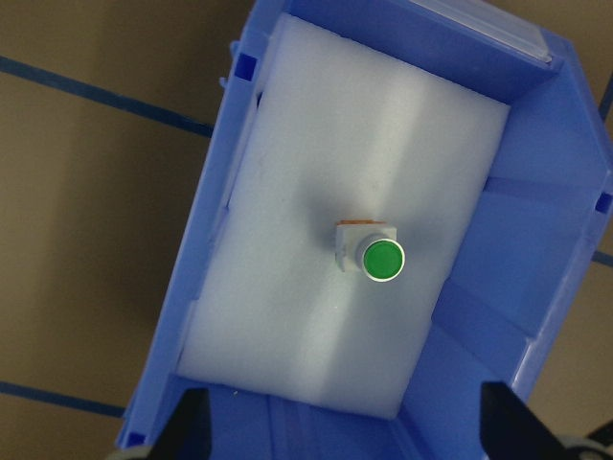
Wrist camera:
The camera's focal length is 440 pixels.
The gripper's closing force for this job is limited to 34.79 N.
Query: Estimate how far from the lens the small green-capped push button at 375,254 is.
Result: I'd estimate 33.0 centimetres.
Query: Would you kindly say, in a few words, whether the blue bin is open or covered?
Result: Open at the top
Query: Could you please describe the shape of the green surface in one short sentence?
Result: The green surface is round.
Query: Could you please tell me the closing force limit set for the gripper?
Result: The closing force limit is 34.79 N.
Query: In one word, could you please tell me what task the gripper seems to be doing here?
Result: Picking
